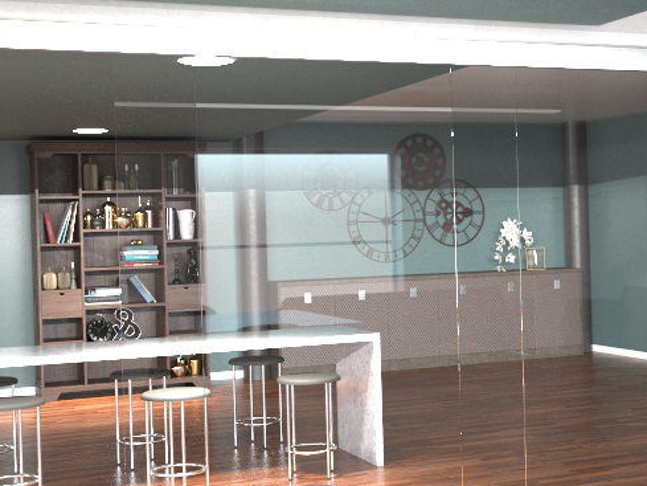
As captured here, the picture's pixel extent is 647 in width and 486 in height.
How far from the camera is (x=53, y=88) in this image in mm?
6313

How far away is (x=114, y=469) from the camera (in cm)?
648

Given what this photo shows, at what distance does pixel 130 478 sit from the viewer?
4.13 m

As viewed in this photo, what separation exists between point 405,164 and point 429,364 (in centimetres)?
77

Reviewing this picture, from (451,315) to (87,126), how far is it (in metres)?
4.73

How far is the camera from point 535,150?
462 cm

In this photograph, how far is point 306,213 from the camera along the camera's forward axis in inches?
170

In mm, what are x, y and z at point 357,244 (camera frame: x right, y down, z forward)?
(130, 5, 4377)

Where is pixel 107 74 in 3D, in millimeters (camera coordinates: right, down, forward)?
(-1035, -815, 5826)

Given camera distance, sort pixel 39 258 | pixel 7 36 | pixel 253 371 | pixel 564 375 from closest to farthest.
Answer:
pixel 7 36
pixel 253 371
pixel 564 375
pixel 39 258

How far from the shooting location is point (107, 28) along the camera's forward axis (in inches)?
160

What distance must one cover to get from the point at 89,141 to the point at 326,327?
19.5ft

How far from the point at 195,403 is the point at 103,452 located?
301 cm

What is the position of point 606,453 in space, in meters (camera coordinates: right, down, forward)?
(1.16, 0.86, 4.73)

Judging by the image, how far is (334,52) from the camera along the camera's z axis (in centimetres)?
433

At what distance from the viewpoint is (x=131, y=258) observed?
4.12 m

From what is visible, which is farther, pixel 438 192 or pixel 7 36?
pixel 438 192

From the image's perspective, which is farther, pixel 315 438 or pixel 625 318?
pixel 625 318

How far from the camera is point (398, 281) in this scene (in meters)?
4.43

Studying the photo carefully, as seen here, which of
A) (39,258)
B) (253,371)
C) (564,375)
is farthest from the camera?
(39,258)

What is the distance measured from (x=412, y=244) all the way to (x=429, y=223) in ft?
0.35

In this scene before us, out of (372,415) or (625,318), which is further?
(625,318)

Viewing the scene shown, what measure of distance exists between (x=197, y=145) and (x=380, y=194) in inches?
27.7
